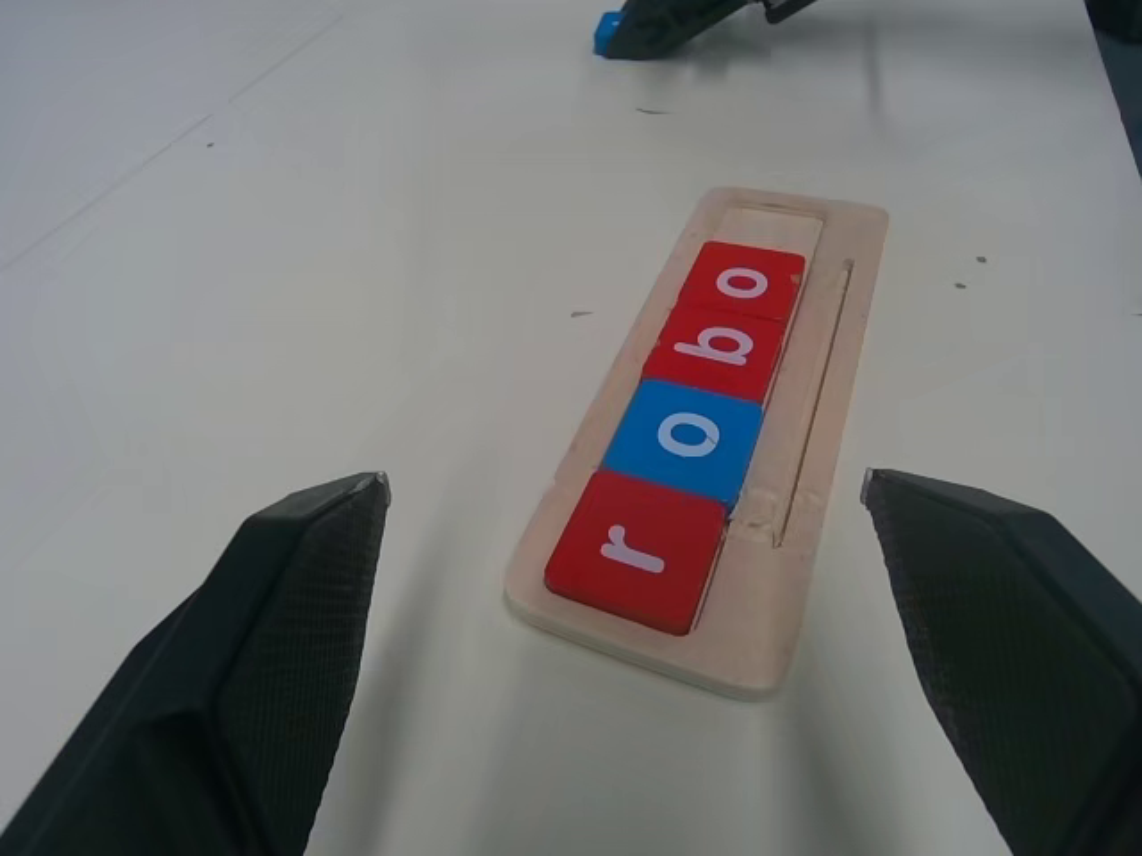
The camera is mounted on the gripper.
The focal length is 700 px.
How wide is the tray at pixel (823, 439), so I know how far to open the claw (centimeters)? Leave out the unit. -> 5.6
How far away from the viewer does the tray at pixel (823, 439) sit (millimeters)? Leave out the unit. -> 156
